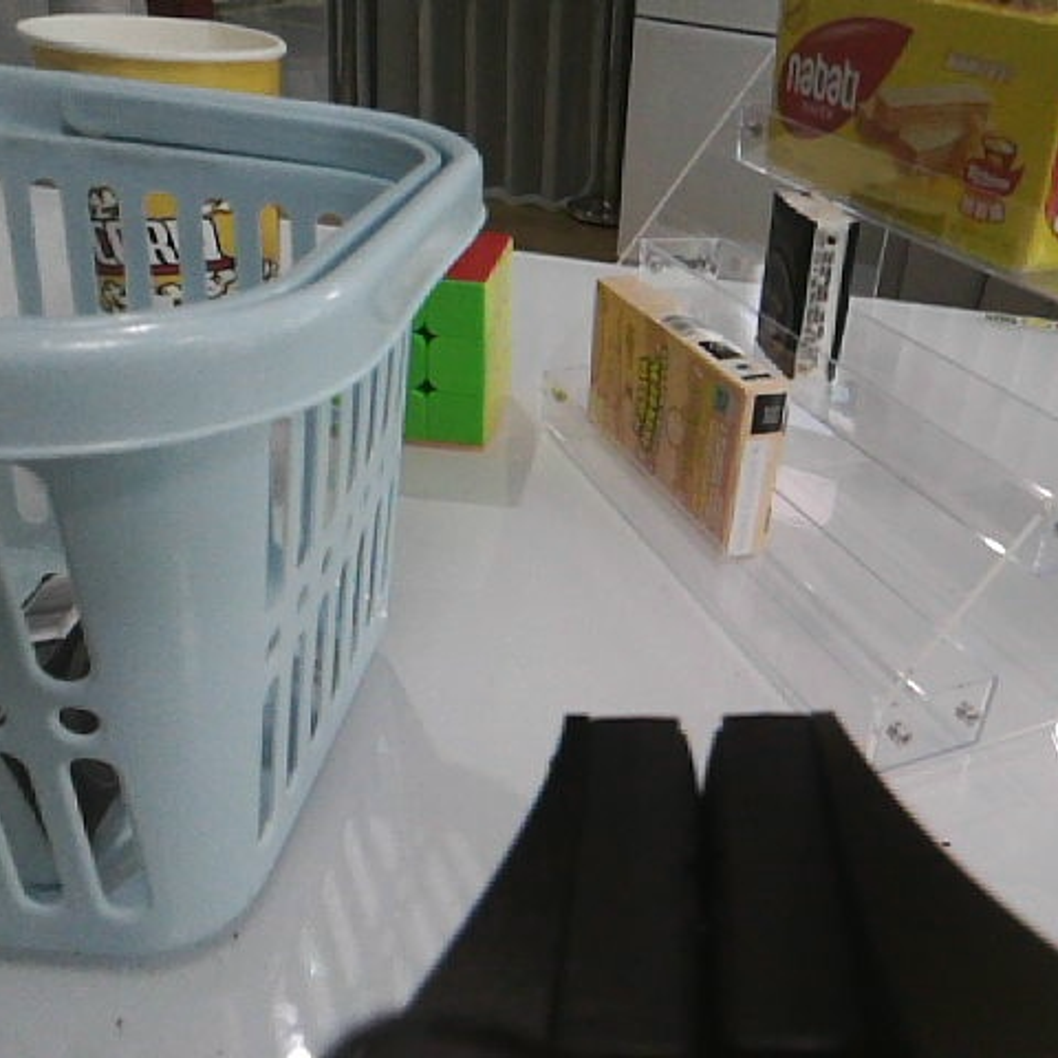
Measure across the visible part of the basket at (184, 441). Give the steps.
True size ≈ 25.5 cm
Edges: (234, 93), (234, 920)
Apparent size = 920 - 93 = 827 px
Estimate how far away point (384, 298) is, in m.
0.230
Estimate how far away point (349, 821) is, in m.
0.338
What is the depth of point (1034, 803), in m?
0.378
